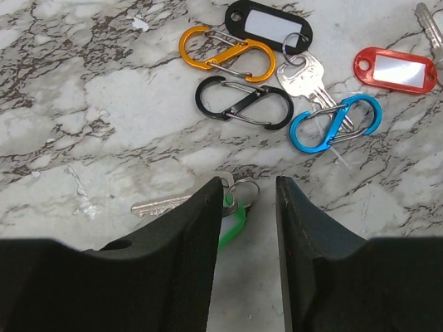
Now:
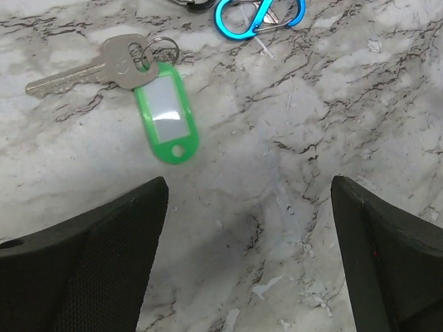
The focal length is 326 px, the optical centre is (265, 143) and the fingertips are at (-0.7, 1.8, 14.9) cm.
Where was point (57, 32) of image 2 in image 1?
[157, 159]
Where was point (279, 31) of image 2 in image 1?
[355, 139]
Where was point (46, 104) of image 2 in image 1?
[146, 221]
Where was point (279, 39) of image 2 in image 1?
[354, 146]
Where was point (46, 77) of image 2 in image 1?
[147, 200]
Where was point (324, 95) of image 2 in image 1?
[405, 200]
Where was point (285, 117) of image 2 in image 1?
[361, 225]
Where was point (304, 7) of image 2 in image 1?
[380, 115]
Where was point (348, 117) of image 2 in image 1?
[432, 222]
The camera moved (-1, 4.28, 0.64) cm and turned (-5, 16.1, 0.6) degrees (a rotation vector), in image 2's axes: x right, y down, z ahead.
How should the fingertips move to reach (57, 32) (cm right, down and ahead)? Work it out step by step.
Same point in image 1: (157, 159)
Lens distortion: small
Without the rotation = (157, 159) rotated by (5, -16.1, -0.6) degrees = (42, 132)
Parallax in y = 132 - 32 = 100 px
Pixels from centre = 132 - 143 = -11 px
Depth = (focal length · move down - pixels from centre · move ahead) / parallax = (326 · 4.28 - (-11) · 0.64) / 100 = (1395.28 - (-7.04)) / 100 = 1402.32 / 100 = 14.0 cm
Right of the camera = (x - centre x) · depth / focal length = (57 - 265) · 14.0 / 326 = -8.9 cm
Down from the camera = (y - centre y) · depth / focal length = (32 - 143) · 14.0 / 326 = -4.8 cm
From the fingertips = (right, down, depth) - fingertips = (-8.9, -4.8, 14.0) - (-0.7, 1.8, 14.9) = (-8.2, -6.6, -0.9) cm
Would the fingertips close on that exact spot? no
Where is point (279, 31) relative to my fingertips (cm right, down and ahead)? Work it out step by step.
Same point in image 1: (355, 139)
Lens distortion: small
Without the rotation = (355, 139) rotated by (5, -16.1, -0.6) degrees = (261, 110)
Parallax in y = 110 - 31 = 79 px
Pixels from centre = 110 - 143 = -33 px
Depth = (focal length · move down - pixels from centre · move ahead) / parallax = (326 · 4.28 - (-33) · 0.64) / 79 = (1395.28 - (-21.12)) / 79 = 1416.4 / 79 = 17.9 cm
Right of the camera = (x - centre x) · depth / focal length = (279 - 265) · 17.9 / 326 = 0.8 cm
Down from the camera = (y - centre y) · depth / focal length = (31 - 143) · 17.9 / 326 = -6.1 cm
From the fingertips = (right, down, depth) - fingertips = (0.8, -6.1, 17.9) - (-0.7, 1.8, 14.9) = (1.5, -7.9, 3.0) cm
Would the fingertips close on that exact spot? no
